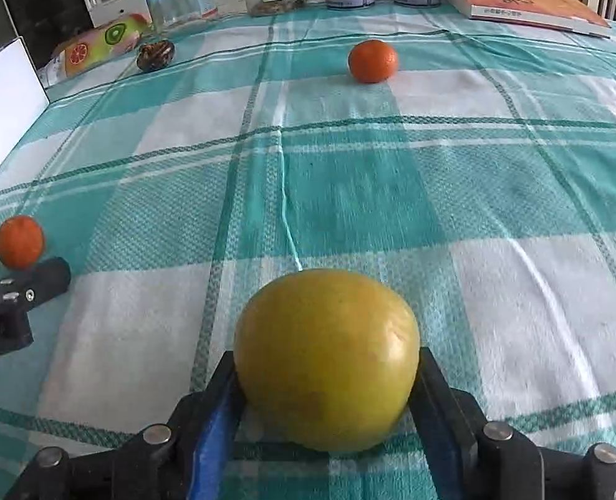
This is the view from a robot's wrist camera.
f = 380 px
Operator: What's the range from the camera to the point at (165, 113)? Report lengths in cm. No need to be exact.
Robot: approximately 27 cm
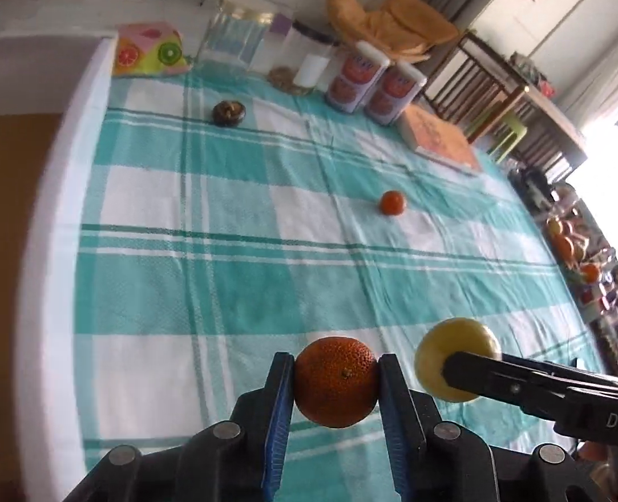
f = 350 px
Operator: What's the range from the camera to the point at (268, 236)? Report lengths in cm. No need to be exact.
Robot: approximately 35 cm
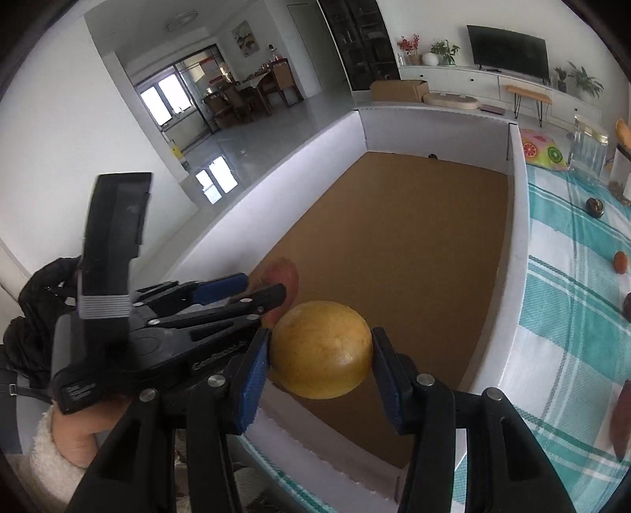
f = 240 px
Operator: What's the range from the camera to the point at (457, 414)? Report lengths in cm. No need to be exact.
Robot: approximately 6 cm
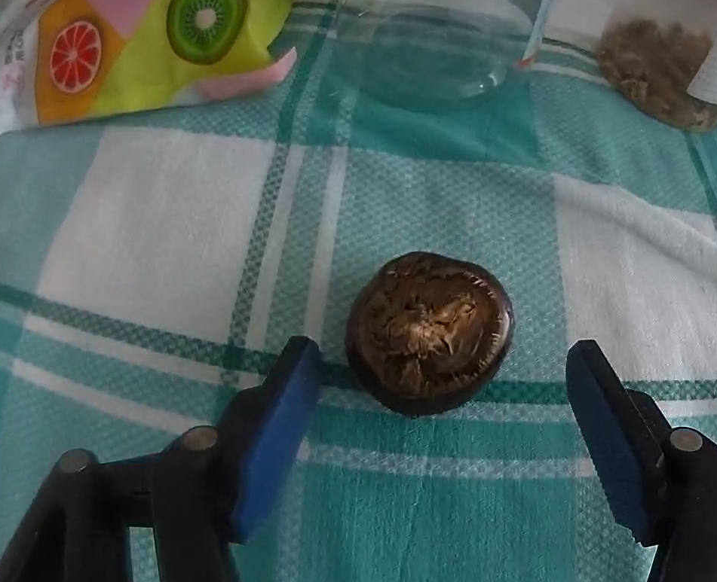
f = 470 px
Operator: What's the range from the camera to the point at (697, 324)? Report lengths in cm. No need to be exact.
Robot: approximately 13 cm
